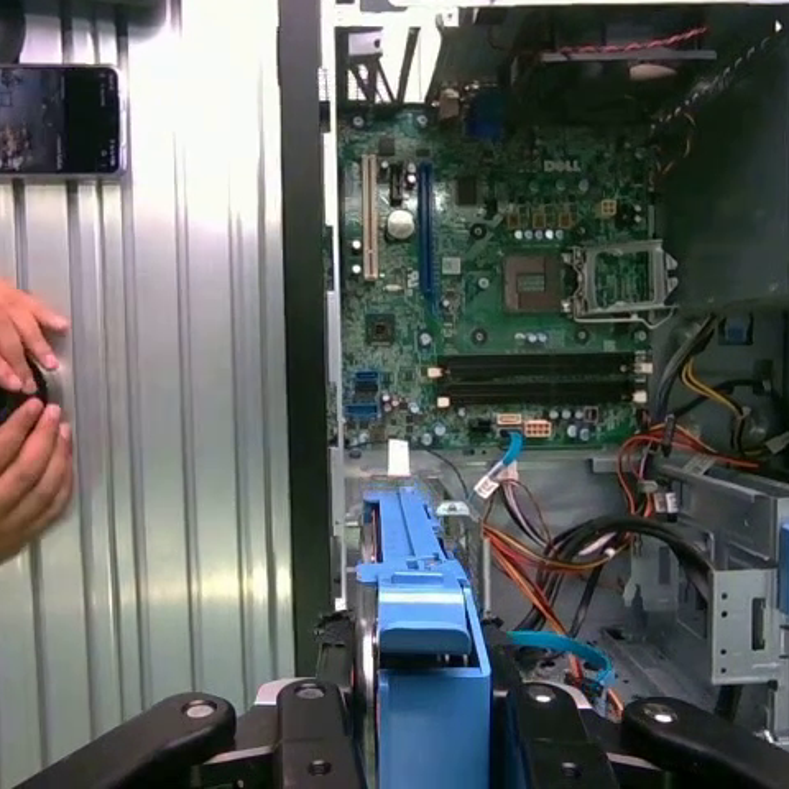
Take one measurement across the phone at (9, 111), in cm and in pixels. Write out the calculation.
True size ~ 7.7 cm
Edge pixels: (9, 66), (9, 175)
Apparent size = 175 - 66 = 109 px
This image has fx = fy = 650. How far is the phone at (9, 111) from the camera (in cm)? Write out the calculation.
Distance = focal length * true size / apparent size = 650 * 7.7 / 109 = 45.9 cm
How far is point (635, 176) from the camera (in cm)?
46.5
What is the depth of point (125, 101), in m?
0.468
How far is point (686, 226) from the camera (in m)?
0.431
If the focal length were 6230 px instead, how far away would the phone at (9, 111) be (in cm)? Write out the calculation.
Distance = focal length * true size / apparent size = 6230 * 7.7 / 109 = 440.1 cm
